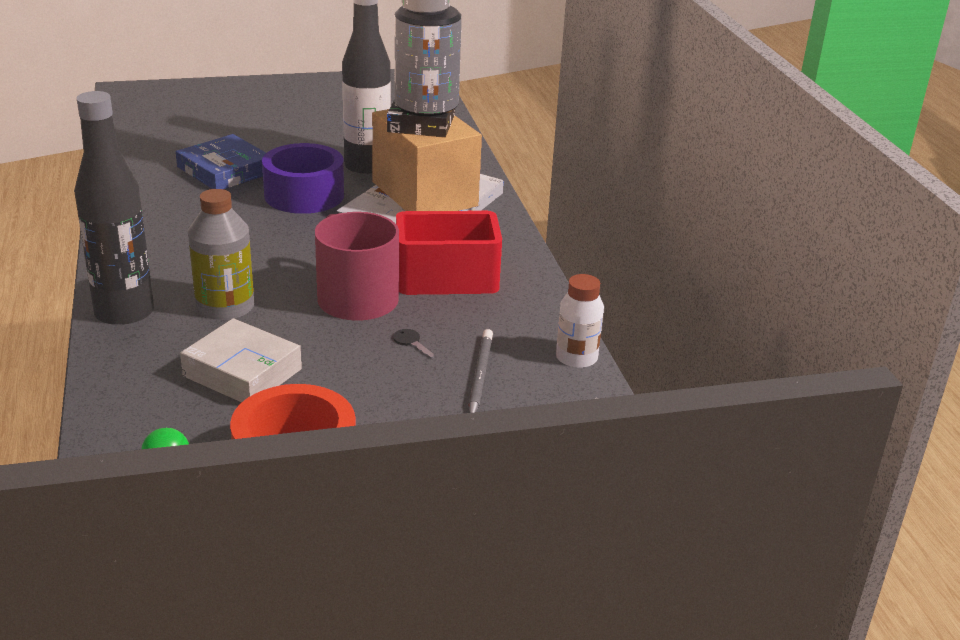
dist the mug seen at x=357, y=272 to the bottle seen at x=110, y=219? 0.242 meters
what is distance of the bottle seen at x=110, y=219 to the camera 1.107 meters
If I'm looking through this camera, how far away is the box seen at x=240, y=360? 1.077 meters
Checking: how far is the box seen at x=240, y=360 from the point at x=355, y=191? 0.423 meters
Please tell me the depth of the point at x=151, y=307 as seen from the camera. 1.190 meters
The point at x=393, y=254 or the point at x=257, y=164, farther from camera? the point at x=257, y=164
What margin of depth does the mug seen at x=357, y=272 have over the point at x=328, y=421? 0.156 meters
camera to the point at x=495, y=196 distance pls 1.441 meters
